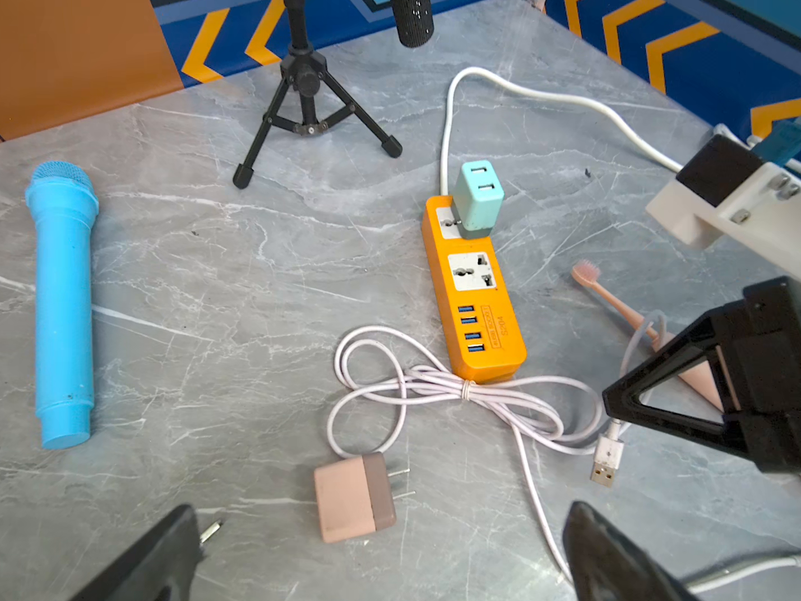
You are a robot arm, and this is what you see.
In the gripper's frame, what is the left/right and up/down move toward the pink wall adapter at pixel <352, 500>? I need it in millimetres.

Shift 19mm to the left and 112mm down.

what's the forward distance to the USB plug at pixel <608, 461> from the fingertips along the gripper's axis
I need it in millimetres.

111mm ahead.

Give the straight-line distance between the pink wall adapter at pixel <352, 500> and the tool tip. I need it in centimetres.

My estimate: 14.7cm.

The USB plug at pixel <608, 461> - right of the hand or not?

Yes.

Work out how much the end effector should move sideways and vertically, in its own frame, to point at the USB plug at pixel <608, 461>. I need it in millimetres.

It's 143mm to the right and 102mm down.

